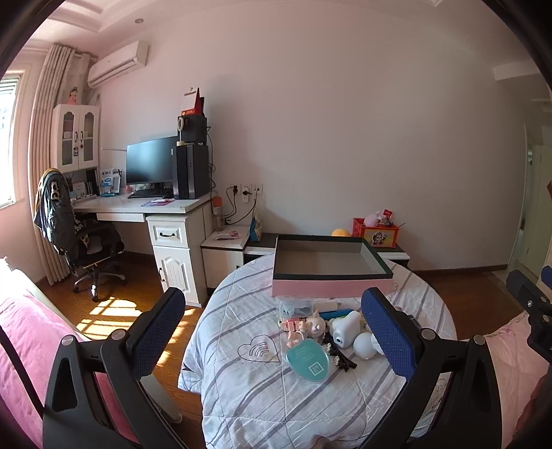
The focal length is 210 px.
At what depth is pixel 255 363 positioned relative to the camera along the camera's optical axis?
0.277 meters

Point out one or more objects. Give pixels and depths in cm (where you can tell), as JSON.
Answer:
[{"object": "round table", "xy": [242, 390], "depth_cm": 23.3}, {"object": "teal oval card", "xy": [309, 359], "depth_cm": 24.9}, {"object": "shallow pink box", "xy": [331, 269]}]

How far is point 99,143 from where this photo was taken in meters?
1.613

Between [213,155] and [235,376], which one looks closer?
[235,376]

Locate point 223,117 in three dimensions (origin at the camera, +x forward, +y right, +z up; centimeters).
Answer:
(147.4, -37.4, 85.8)

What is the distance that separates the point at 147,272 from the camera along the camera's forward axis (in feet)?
5.672

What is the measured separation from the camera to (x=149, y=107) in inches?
58.20

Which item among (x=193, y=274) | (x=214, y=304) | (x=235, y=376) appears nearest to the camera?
(x=235, y=376)

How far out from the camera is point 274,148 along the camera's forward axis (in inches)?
59.80

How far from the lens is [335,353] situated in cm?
28.5

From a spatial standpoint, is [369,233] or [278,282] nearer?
[278,282]

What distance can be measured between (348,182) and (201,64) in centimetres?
159.1

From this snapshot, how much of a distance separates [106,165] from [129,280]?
1233mm

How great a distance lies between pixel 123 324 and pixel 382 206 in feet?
7.051

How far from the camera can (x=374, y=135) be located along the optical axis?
1411 millimetres

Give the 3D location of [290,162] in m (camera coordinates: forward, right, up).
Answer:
(1.540, 0.142, 0.490)

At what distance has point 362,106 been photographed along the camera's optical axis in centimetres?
135.3

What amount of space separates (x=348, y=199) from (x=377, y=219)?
0.283 meters
